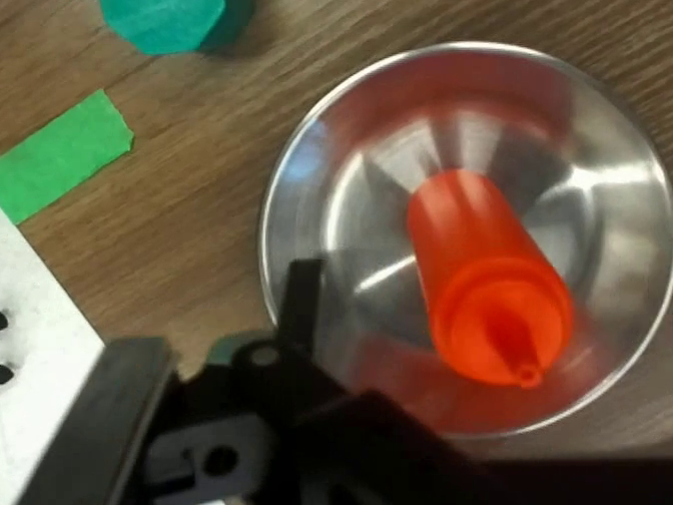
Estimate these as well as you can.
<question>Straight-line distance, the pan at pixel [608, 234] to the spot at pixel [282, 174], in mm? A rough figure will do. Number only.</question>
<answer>116</answer>
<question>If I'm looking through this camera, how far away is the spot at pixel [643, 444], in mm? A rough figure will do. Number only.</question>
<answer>292</answer>
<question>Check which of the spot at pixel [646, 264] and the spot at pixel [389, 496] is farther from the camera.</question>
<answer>spot at pixel [646, 264]</answer>
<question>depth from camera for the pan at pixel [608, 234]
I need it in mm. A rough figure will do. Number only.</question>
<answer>255</answer>
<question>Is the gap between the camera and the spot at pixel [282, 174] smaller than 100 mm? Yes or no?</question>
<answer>No</answer>
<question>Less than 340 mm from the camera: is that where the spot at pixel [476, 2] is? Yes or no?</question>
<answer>Yes</answer>
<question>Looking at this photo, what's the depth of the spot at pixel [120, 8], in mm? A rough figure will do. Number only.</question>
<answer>220</answer>
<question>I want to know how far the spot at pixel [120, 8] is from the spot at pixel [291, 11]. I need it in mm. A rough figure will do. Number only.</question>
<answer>61</answer>
